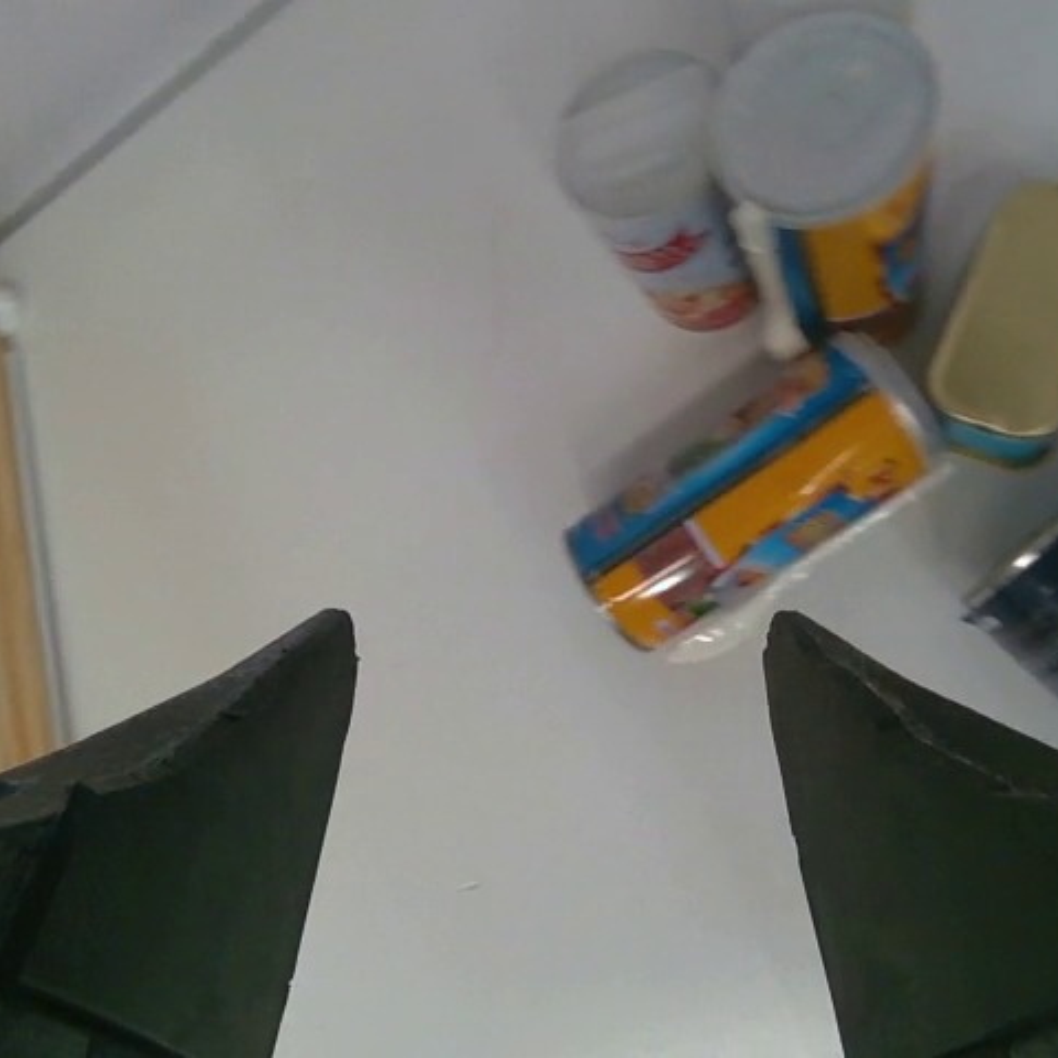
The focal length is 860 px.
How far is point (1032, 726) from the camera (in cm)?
33.9
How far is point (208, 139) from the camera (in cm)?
54.6
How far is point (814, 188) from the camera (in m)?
0.25
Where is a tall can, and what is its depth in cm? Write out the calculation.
Pixel: (823, 115)
Edge pixels: (720, 173), (929, 178)
Apparent span = √((929 - 720)² + (178 - 173)²) = 209 px
True span ≈ 6.3 cm
Depth = focal length × true span / apparent span = 860 × 6.3 / 209 = 25.9 cm
